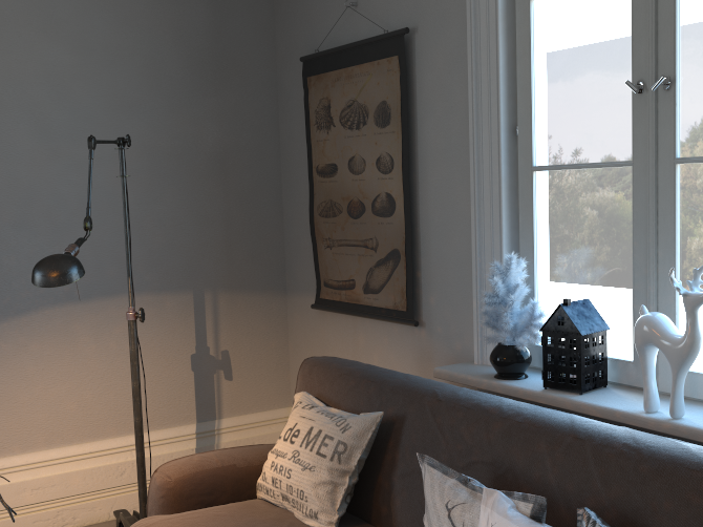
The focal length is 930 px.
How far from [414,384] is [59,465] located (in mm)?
1919

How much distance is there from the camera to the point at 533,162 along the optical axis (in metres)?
3.13

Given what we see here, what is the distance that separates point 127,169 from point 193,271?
55 cm

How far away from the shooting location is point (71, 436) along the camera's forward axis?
3991 millimetres

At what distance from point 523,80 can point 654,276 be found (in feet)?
2.71

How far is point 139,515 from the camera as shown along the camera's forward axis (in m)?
3.59

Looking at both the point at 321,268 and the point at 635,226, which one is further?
the point at 321,268

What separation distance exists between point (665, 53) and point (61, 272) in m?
1.81

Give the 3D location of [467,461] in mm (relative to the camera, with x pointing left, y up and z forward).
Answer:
(-308, -526, 2469)

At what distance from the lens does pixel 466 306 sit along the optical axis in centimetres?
341

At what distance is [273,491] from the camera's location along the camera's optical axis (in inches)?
114

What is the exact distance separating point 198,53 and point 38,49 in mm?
721

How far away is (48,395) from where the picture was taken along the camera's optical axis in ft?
12.9

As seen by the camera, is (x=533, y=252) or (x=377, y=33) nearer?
(x=533, y=252)

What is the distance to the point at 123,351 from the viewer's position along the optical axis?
13.5 feet

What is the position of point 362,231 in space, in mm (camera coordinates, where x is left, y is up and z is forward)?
(-45, 132, 3874)

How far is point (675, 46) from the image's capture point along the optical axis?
264cm

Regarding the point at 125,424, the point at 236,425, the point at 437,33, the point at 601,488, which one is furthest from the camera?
the point at 236,425

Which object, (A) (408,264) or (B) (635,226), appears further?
(A) (408,264)

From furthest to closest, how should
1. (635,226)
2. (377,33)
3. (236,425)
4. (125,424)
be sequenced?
(236,425)
(125,424)
(377,33)
(635,226)

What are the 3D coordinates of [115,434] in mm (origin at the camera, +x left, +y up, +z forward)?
(1049, -759, 4101)

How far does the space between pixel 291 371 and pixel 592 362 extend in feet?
6.68

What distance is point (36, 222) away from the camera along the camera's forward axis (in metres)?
3.87
